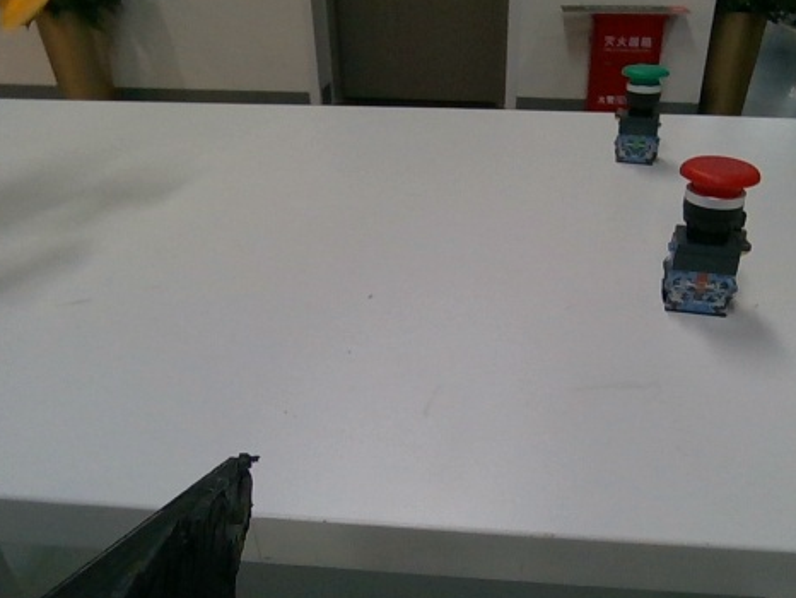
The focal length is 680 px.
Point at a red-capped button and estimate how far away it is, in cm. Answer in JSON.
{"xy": [713, 175], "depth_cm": 32.5}
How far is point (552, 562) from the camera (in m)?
0.242
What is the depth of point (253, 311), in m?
0.370
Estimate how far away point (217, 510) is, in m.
0.086
